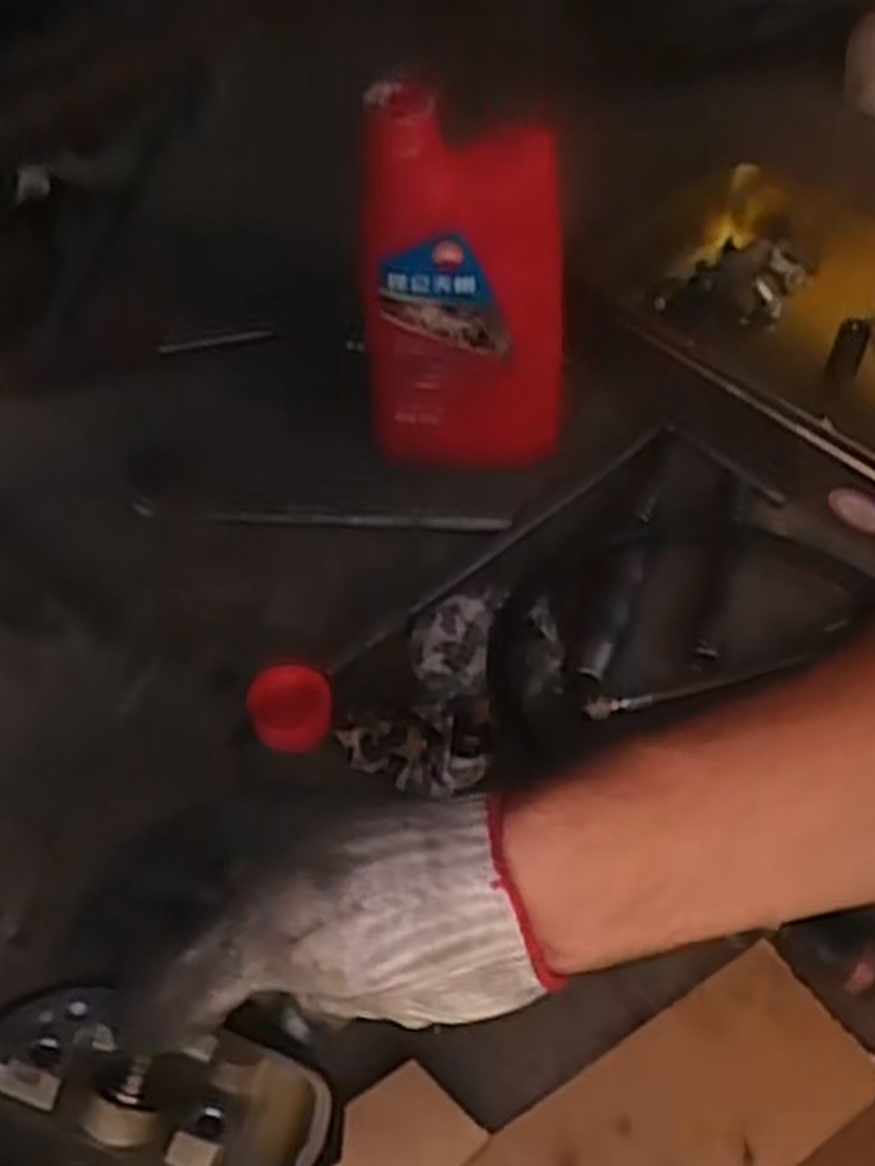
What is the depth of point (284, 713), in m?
0.630
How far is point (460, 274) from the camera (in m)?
0.682
